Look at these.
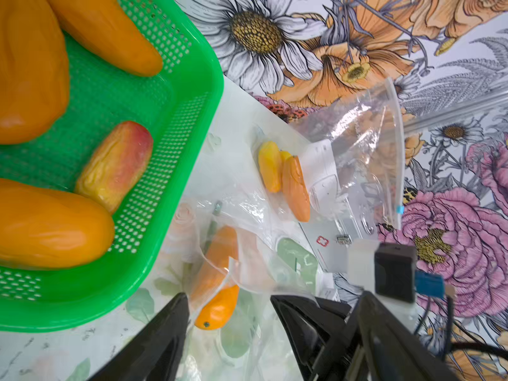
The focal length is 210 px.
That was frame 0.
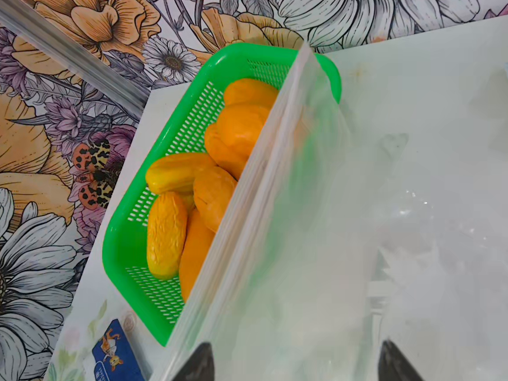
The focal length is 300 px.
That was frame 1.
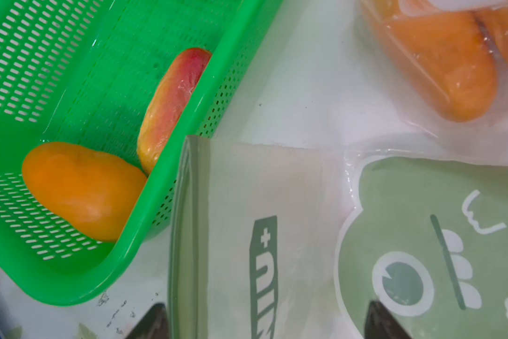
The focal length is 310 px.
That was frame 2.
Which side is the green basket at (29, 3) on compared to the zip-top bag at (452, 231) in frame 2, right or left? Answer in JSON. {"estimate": "left"}
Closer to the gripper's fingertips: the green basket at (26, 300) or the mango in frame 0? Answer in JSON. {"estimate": "green basket"}
